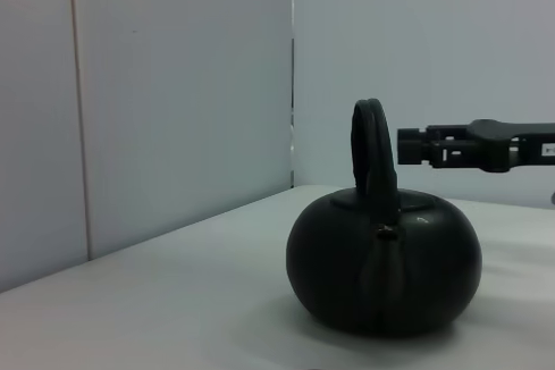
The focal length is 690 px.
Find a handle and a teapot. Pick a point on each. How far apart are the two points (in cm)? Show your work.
Handle: pixel (375, 171), depth ≈ 43.2 cm
Teapot: pixel (385, 259), depth ≈ 41.9 cm
Difference across the image ≈ 5.4 cm
Depth difference = 43.2 − 41.9 = 1.3 cm
Straight-line distance = √(difference across the image² + depth difference²) = √(5.4² + 1.3²) = 5.6 cm
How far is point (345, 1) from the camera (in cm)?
87.6
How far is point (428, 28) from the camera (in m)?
0.835
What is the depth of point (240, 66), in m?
0.819
